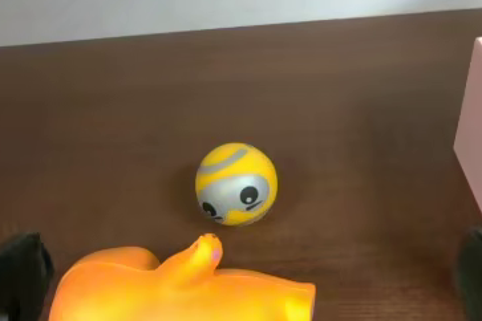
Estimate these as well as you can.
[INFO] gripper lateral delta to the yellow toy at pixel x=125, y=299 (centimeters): left by 6.4
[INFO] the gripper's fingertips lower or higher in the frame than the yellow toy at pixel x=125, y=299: higher
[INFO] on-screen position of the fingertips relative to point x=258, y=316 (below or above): above
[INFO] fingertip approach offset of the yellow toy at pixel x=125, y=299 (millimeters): 76
